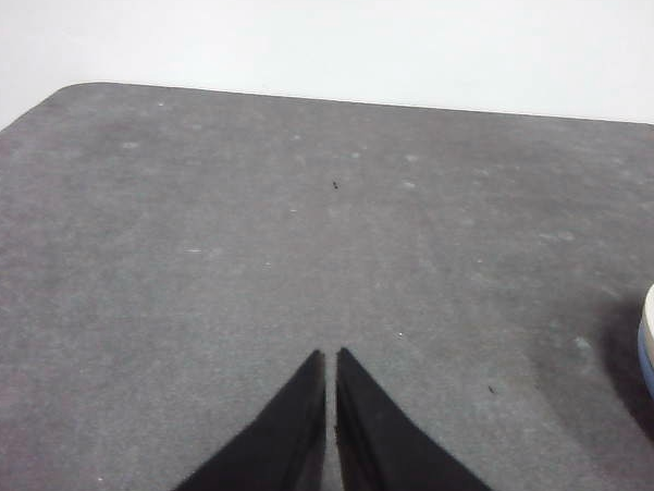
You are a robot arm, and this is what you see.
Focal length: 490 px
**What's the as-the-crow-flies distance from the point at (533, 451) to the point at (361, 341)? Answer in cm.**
Roughly 10.7 cm.

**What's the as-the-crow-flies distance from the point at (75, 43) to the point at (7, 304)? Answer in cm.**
Roughly 47.2 cm.

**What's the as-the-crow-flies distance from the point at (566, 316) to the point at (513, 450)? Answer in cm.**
Roughly 13.0 cm.

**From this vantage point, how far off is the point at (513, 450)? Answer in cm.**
Roughly 24.4 cm.

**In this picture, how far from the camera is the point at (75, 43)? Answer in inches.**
Roughly 25.3 in.

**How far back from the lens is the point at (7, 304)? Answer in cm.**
Roughly 29.9 cm.

